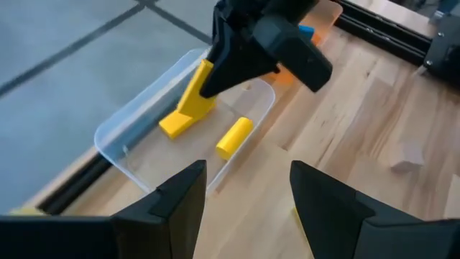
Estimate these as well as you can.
If the camera image is displayed rotated a half-turn, which side, left or right, would the yellow bar block @ 228,144 be on relative to the small tan block @ 406,155?
Answer:
right
If a tool sweeps the yellow bar block @ 228,144 leftward in the camera image, does the yellow bar block @ 228,144 get closer to the small tan block @ 406,155?
Answer:
no
